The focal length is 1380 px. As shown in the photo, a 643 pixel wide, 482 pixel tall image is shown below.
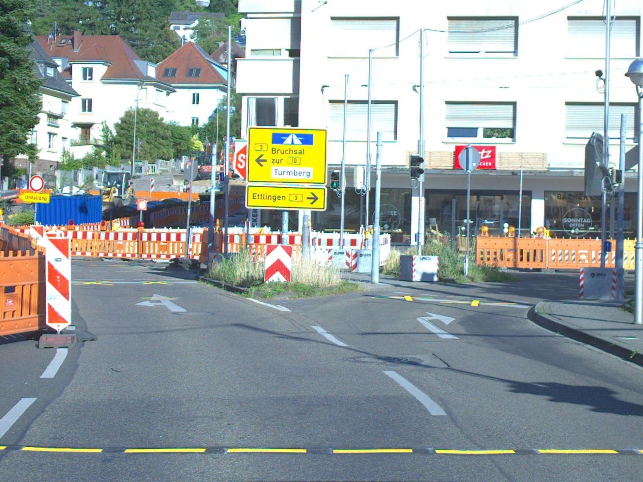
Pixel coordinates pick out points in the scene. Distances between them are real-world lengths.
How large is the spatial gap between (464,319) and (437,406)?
10167 millimetres

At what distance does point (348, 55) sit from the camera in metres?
49.7

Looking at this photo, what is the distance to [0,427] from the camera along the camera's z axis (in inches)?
388

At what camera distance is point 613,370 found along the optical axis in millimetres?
14500

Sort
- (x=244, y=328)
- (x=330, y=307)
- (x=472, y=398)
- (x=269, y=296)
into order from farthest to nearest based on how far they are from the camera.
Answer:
(x=269, y=296), (x=330, y=307), (x=244, y=328), (x=472, y=398)

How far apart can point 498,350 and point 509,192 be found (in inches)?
1282

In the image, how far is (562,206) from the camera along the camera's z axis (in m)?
52.5

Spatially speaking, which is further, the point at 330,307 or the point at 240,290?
the point at 240,290

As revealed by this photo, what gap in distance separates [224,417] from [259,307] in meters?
12.6

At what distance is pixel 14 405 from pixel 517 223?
38553 mm

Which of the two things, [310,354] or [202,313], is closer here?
[310,354]

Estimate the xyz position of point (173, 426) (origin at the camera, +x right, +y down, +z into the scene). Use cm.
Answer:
(-109, 135, 1011)

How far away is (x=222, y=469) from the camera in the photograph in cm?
843

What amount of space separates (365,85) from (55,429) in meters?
40.3

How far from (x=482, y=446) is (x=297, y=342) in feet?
25.6

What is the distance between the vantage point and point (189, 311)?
72.8ft

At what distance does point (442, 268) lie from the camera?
3280 cm

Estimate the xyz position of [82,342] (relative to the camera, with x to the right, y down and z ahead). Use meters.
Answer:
(-2.80, 1.18, 16.16)

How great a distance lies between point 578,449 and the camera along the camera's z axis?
939 cm

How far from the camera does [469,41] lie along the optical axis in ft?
160

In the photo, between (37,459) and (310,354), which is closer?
(37,459)

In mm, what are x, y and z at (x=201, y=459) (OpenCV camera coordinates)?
(-769, 1384, 8799)

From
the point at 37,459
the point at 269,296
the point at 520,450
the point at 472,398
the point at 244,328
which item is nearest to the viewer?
the point at 37,459
